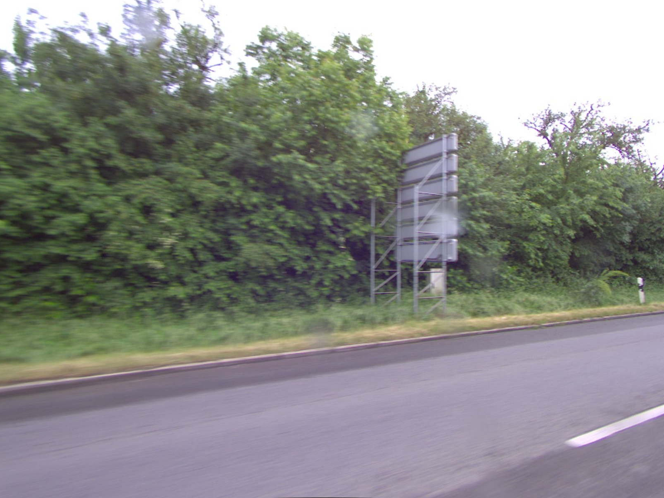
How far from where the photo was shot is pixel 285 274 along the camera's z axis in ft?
38.6

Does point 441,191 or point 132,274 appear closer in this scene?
point 132,274

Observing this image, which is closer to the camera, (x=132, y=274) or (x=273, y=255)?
(x=132, y=274)

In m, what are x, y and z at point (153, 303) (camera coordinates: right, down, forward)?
(-4.19, 1.23, 9.54)

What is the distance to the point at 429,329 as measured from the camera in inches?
348

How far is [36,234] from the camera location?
8.91m

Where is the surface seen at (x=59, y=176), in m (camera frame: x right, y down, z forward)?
(-5.76, -1.48, 8.58)

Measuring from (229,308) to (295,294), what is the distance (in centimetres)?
231

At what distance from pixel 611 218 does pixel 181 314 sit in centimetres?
2208

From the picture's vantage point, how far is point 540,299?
46.5 ft

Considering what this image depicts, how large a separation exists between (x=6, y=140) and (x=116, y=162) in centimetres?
207

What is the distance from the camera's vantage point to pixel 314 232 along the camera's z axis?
12.7 metres

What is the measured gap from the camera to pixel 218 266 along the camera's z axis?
1029 centimetres

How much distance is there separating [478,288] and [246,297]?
9.36m

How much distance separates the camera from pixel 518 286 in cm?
1615

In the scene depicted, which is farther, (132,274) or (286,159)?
(286,159)

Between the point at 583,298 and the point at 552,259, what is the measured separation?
2.55 m

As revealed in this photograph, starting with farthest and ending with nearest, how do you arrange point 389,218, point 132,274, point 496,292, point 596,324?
point 496,292
point 389,218
point 596,324
point 132,274

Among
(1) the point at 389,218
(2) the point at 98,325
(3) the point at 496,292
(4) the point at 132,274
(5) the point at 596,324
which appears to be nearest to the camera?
(2) the point at 98,325

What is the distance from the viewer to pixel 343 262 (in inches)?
448

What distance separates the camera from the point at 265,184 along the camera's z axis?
36.2 feet

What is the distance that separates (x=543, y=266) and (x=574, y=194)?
10.8 ft

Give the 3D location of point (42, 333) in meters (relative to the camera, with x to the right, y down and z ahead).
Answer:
(-5.39, 1.50, 7.52)
